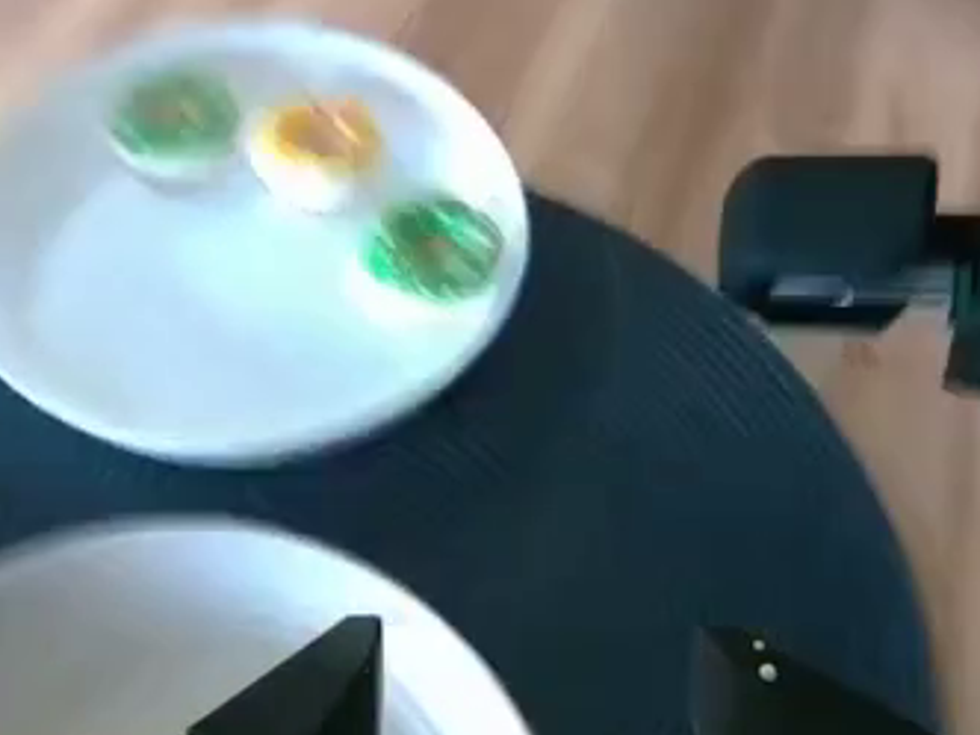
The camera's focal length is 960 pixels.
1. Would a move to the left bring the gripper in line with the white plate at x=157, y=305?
yep
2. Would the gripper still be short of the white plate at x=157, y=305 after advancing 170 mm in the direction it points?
yep
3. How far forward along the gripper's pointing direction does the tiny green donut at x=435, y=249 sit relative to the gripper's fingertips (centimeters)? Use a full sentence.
The approach depth from the fingertips to the tiny green donut at x=435, y=249 is about 25 cm.
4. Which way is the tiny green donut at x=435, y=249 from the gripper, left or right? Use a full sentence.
Aligning the TCP with the tiny green donut at x=435, y=249 requires a shift to the left.
